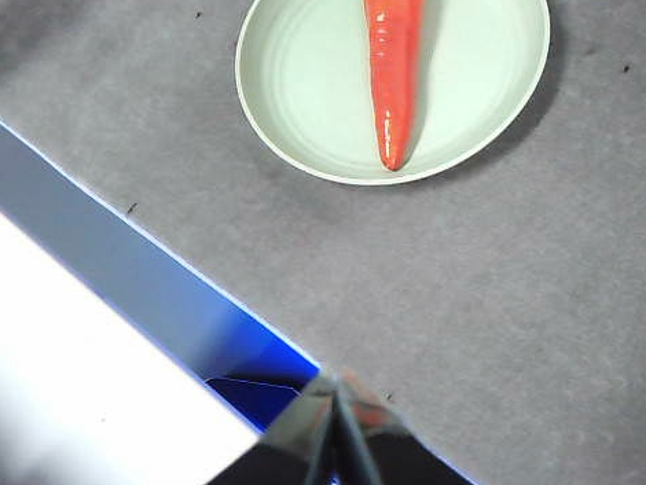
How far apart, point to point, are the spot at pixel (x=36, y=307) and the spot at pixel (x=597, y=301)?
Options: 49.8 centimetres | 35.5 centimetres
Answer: 35.5 centimetres
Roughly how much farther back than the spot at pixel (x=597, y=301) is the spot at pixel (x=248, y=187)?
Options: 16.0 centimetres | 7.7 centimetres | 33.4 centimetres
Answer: 7.7 centimetres
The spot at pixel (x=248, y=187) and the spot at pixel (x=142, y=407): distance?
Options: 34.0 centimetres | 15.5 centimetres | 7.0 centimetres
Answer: 15.5 centimetres
